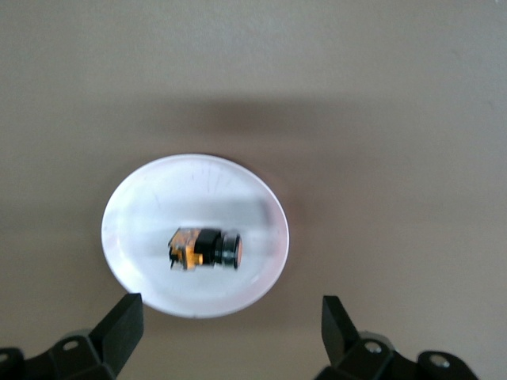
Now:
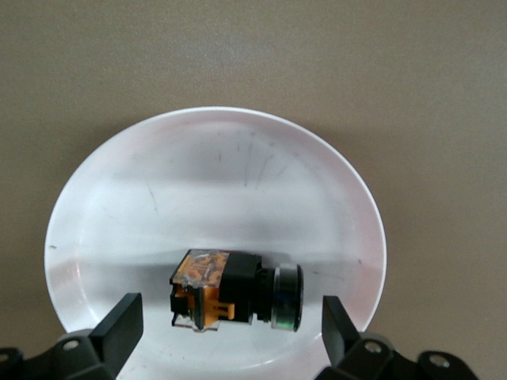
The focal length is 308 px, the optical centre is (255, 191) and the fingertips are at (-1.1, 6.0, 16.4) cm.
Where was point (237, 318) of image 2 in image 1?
[204, 264]
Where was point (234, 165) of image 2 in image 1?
[201, 180]
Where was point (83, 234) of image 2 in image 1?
[120, 221]
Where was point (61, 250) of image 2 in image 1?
[109, 230]
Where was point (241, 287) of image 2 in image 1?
[205, 247]
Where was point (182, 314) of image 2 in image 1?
[175, 263]
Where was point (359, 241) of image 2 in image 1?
[273, 221]
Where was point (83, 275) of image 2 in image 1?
[121, 242]
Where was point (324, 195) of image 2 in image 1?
[254, 195]
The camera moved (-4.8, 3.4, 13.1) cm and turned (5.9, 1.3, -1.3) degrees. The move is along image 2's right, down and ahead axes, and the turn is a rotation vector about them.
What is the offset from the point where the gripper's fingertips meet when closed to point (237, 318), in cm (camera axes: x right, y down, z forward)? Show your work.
Same point in image 1: (204, 264)
Lens distortion: small
Without the rotation = (204, 264) rotated by (-5.9, -1.3, 1.3) degrees = (193, 298)
Shift in x = 193 - 237 = -44 px
Pixels from centre = 193 - 255 = -62 px
Depth = (focal length * move right - pixels from centre * move ahead) / shift = (308 * (-4.8) - (-62) * 13.1) / (-44) = (-1478.4 - (-812.2)) / (-44) = -666.2 / (-44) = 15.1 cm
Right of the camera = (x - centre x) * depth / focal length = (237 - 255) * 15.1 / 308 = -0.9 cm
Down from the camera = (y - centre y) * depth / focal length = (318 - 191) * 15.1 / 308 = 6.2 cm
From the fingertips = (right, down, depth) - fingertips = (-0.9, 6.2, 15.1) - (-1.1, 6.0, 16.4) = (0.2, 0.2, -1.3) cm
Would the fingertips close on that exact spot? yes
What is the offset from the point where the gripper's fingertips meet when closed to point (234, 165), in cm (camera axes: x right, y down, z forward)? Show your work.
Same point in image 1: (201, 180)
Lens distortion: small
Without the rotation = (201, 180) rotated by (-5.9, -1.3, 1.3) degrees = (194, 210)
Shift in y = 210 - 165 = 45 px
Pixels from centre = 210 - 191 = 19 px
Depth = (focal length * move down - pixels from centre * move ahead) / shift = (308 * 3.4 - 19 * 13.1) / 45 = (1047.2 - 248.9) / 45 = 798.3 / 45 = 17.7 cm
Right of the camera = (x - centre x) * depth / focal length = (234 - 255) * 17.7 / 308 = -1.2 cm
Down from the camera = (y - centre y) * depth / focal length = (165 - 191) * 17.7 / 308 = -1.5 cm
From the fingertips = (right, down, depth) - fingertips = (-1.2, -1.5, 17.7) - (-1.1, 6.0, 16.4) = (-0.1, -7.5, 1.3) cm
Would the fingertips close on that exact spot? no
